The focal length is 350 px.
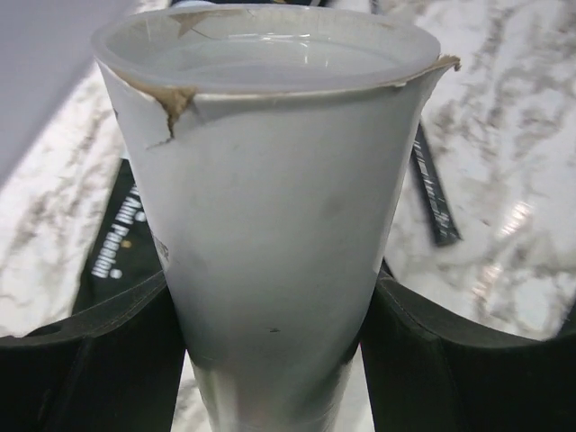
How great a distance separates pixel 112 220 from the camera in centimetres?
45.2

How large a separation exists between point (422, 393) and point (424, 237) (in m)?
0.351

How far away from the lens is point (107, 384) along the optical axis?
7.4cm

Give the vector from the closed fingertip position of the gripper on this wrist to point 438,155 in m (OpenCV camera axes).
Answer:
(0.182, -0.096, 0.266)

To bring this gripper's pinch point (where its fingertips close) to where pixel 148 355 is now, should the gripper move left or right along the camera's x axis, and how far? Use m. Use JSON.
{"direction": "left", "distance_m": 0.033}

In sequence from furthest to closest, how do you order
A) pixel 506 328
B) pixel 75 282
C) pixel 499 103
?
pixel 75 282, pixel 499 103, pixel 506 328

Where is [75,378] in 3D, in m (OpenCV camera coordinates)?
(-0.039, 0.029, 0.063)

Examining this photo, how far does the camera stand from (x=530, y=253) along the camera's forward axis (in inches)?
14.79

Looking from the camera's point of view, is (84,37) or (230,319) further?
(84,37)

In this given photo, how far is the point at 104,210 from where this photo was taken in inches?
18.07

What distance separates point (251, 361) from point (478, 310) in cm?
36.0

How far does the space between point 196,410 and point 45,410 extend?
39.8 centimetres

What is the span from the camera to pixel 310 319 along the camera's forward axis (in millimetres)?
80

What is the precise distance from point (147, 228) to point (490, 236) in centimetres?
40.6

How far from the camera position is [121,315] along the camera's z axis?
0.086 metres

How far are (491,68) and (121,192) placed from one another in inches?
19.36

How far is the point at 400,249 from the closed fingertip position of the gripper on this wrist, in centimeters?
28.4

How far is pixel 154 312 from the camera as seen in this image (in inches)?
3.88

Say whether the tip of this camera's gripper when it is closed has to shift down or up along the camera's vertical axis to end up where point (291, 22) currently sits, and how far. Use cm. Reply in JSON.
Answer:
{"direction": "up", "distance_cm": 7.2}

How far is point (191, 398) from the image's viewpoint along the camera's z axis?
1.337ft

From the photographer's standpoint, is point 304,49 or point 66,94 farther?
point 66,94

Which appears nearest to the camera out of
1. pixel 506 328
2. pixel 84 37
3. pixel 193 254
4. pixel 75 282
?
pixel 193 254

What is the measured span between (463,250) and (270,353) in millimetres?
362

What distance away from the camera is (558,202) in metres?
0.381

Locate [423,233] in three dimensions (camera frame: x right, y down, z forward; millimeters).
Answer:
(151, 15, 400)

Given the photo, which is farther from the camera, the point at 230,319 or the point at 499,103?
the point at 499,103

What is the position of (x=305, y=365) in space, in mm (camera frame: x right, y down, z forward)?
(4, 37, 89)
